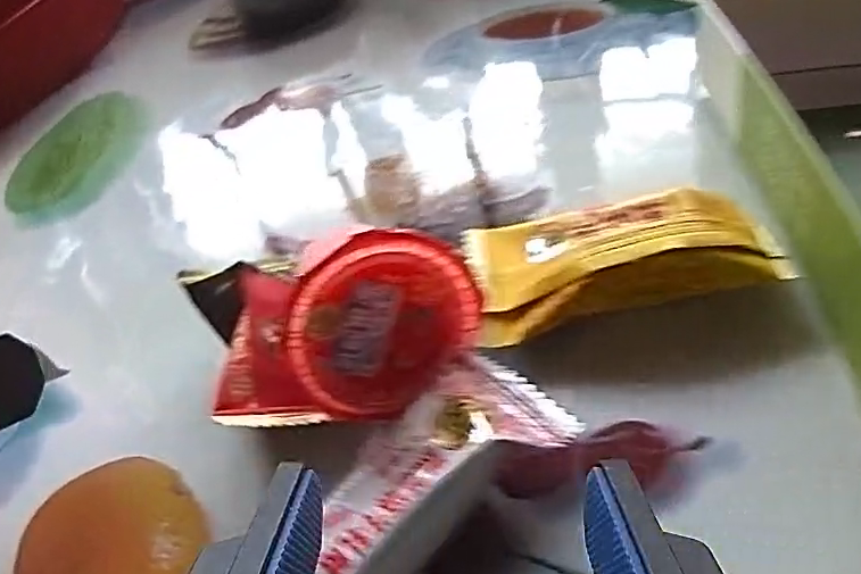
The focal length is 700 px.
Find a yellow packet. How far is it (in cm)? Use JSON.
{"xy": [619, 254], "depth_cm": 16.3}
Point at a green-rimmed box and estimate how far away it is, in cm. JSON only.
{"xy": [813, 232], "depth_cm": 15.6}
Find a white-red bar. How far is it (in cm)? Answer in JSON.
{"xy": [415, 514], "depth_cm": 13.2}
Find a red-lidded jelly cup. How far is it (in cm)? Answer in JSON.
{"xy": [375, 321], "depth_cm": 15.2}
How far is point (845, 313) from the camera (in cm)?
14.5
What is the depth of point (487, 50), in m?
0.274
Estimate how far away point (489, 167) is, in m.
0.224
